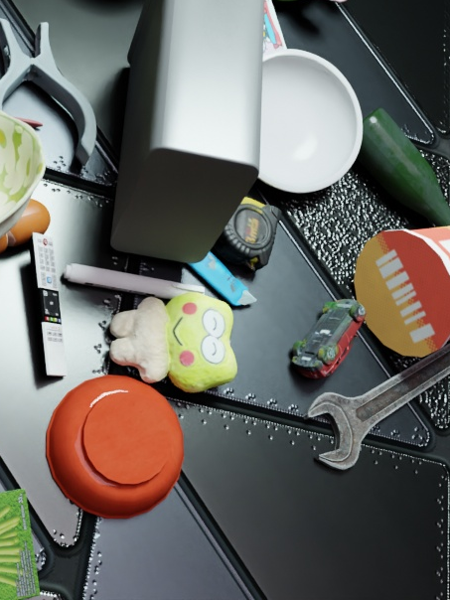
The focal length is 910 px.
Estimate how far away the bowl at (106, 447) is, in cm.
76.3
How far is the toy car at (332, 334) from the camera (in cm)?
87.3
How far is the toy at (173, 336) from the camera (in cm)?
81.1
